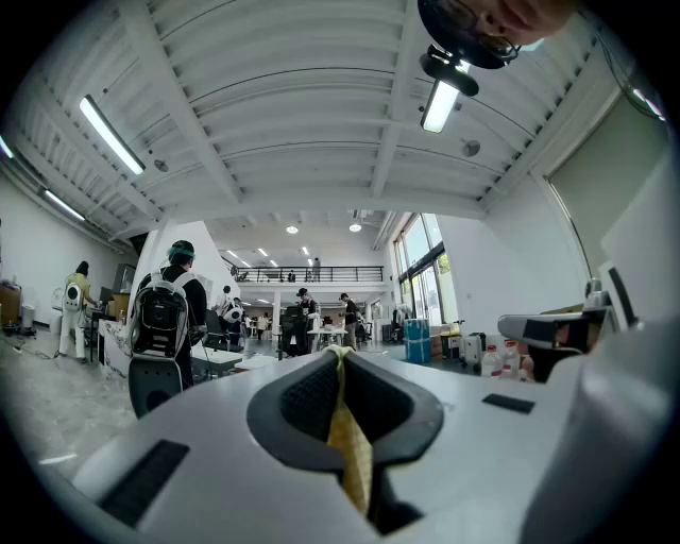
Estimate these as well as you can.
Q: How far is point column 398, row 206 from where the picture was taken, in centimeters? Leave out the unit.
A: 213.4
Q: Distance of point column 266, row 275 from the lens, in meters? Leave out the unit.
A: 7.548
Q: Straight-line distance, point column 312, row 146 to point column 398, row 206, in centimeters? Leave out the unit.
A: 138.8
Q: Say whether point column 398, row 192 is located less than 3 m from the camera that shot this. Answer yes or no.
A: Yes
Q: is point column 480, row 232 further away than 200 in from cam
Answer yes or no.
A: No
